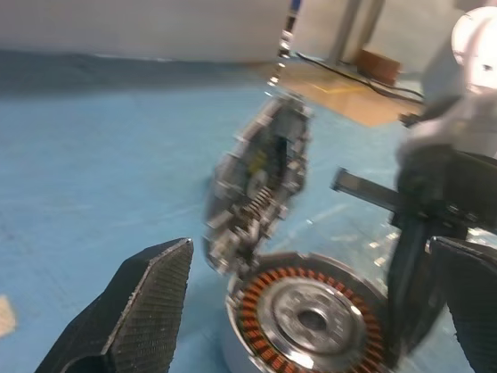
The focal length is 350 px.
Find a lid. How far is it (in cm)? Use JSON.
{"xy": [256, 178], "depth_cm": 17.1}
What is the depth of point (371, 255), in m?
0.297
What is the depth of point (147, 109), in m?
0.445
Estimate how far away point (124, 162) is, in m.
0.320
